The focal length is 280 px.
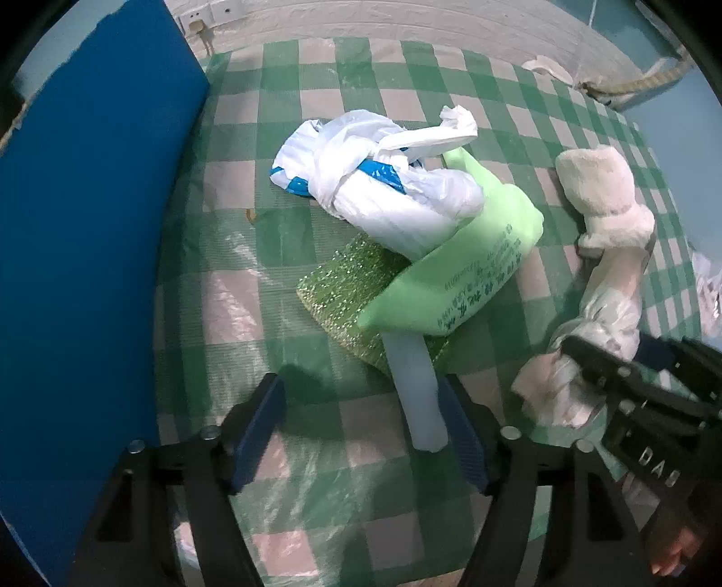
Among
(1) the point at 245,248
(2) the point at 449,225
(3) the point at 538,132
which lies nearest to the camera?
(2) the point at 449,225

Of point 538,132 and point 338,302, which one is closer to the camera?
point 338,302

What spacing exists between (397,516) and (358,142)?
0.18 metres

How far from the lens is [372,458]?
0.403ft

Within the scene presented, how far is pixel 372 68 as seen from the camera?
0.16 m

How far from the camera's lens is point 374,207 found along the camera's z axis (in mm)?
108

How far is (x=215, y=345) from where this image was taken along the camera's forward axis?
0.389 feet

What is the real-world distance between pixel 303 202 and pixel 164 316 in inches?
3.78

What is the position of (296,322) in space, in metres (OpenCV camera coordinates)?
(-0.030, 0.009, 0.129)

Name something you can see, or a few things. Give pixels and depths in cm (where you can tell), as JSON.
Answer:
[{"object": "glittery green sponge", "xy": [347, 294], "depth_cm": 13.1}, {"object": "blue board", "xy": [90, 252]}, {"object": "knotted white-and-blue plastic bag", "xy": [384, 190], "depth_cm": 10.6}, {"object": "pale foam tube", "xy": [417, 388], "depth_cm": 11.7}]

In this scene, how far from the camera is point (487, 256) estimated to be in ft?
0.39

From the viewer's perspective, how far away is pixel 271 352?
12.4 centimetres

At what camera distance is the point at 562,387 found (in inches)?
4.17

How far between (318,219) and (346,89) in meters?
0.12

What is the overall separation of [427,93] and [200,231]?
0.19m

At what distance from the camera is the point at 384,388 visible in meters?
0.13

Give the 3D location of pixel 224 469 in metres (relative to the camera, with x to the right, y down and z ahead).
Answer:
(-0.038, 0.047, 0.062)

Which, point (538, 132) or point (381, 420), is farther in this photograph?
point (538, 132)
